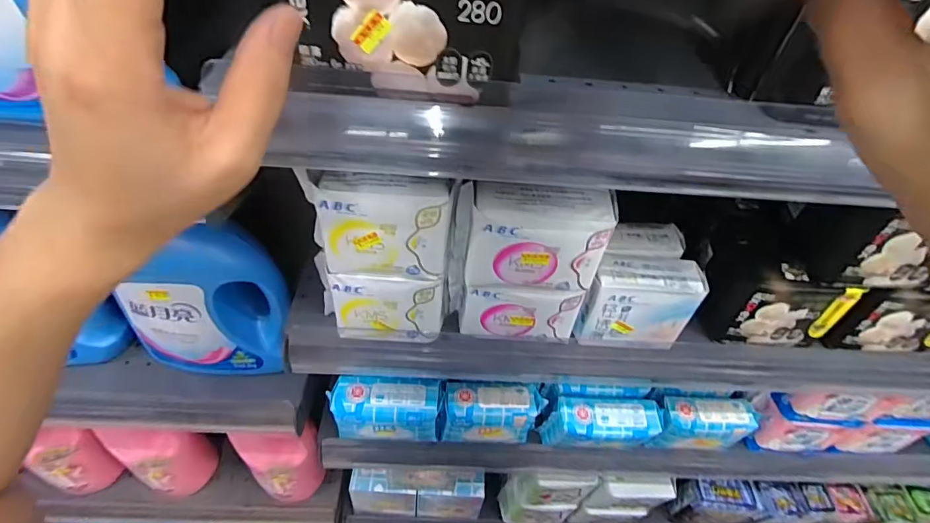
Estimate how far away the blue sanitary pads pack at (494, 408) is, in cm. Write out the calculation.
Edges: (445, 399), (547, 403)
Actual span ≈ 12.9 cm
Span in the image = sqrt((547 - 445)^2 + (403 - 399)^2) = 102 px
Focal length ≈ 460 px
Depth = focal length * actual span / span in the image = 460 * 12.9 / 102 = 58.2 cm
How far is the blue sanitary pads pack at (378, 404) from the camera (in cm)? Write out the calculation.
Edges: (329, 406), (440, 410)
Actual span ≈ 13.8 cm
Span in the image = sqrt((440 - 329)^2 + (410 - 406)^2) = 111 px
Depth = focal length * actual span / span in the image = 460 * 13.8 / 111 = 57.2 cm
